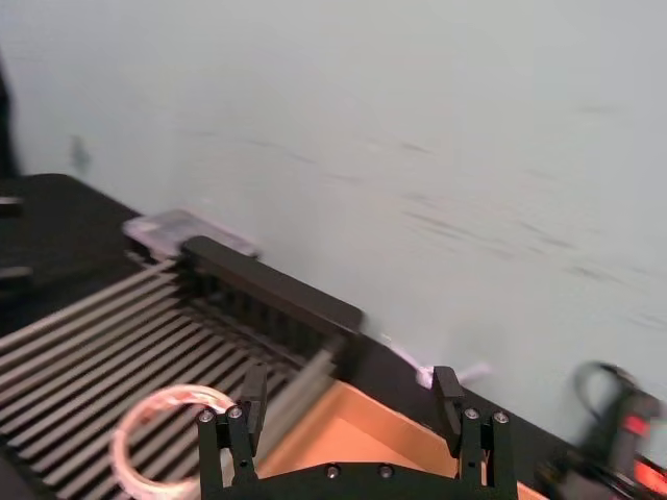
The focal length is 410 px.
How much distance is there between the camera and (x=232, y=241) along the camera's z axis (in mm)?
522

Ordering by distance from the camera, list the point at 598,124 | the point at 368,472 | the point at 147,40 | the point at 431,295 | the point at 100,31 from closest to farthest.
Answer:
the point at 368,472, the point at 598,124, the point at 431,295, the point at 147,40, the point at 100,31

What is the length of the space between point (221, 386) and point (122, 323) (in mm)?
121

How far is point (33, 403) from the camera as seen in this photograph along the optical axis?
332 millimetres

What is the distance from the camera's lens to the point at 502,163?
314 mm

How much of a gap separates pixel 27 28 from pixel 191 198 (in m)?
0.453

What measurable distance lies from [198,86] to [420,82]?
0.963 feet

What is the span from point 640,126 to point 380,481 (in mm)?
269

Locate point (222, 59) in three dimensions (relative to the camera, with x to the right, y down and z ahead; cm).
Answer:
(-12.8, -22.1, 45.8)

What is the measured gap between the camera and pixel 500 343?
1.213ft

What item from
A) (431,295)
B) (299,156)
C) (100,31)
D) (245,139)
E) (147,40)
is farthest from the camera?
(100,31)

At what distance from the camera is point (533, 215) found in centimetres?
31.3

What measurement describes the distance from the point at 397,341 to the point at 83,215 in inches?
20.93

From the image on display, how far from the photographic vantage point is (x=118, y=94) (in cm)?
60.2

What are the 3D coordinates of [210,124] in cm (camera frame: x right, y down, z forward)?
(-15.6, -16.3, 50.6)

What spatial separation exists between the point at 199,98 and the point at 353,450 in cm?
43.1

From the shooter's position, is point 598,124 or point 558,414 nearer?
point 598,124

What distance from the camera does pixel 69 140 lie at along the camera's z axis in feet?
2.449

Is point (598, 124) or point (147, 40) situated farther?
point (147, 40)

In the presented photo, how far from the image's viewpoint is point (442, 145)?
33.8 cm

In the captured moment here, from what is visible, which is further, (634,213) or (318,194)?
(318,194)

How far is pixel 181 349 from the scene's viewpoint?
1.311 ft

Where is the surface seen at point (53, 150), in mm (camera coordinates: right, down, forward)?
(-548, -206, 789)
